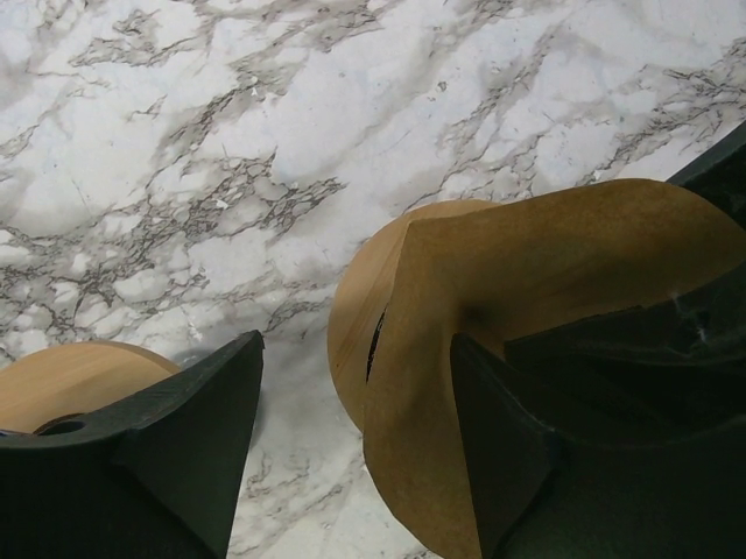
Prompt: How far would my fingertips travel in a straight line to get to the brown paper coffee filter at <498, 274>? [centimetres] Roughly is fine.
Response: Roughly 5 cm.

